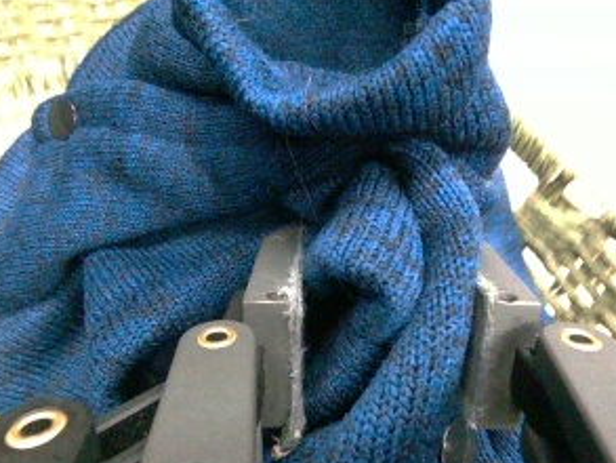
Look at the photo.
1. I'd like the distance from the camera to the point at (455, 114). Answer in centimetres. Leave out the unit.
8.1
2. Depth to the point at (505, 360), please. Answer in centimetres. Leave out the unit.
7.7
3. Depth reading at the point at (419, 337), in centimetres? Leave out the unit.
7.6
